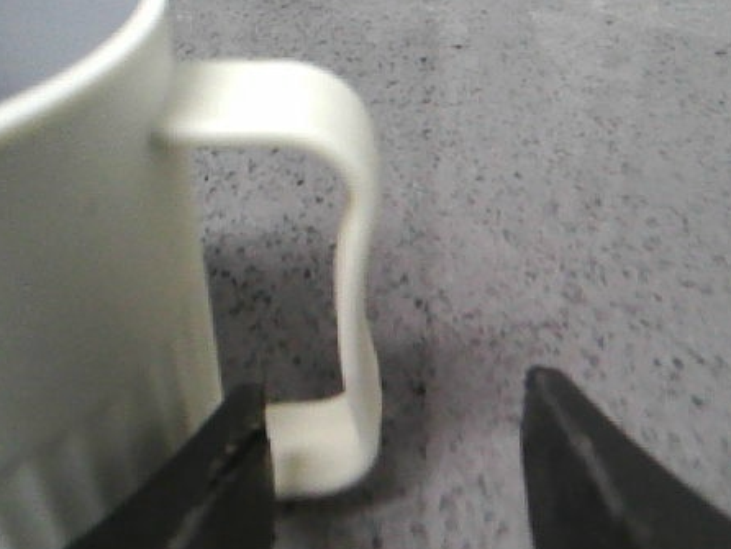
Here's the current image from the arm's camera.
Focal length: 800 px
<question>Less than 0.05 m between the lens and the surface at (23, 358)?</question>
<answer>No.</answer>
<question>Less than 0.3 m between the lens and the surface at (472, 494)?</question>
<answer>Yes.</answer>
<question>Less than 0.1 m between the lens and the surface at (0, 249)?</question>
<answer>Yes.</answer>
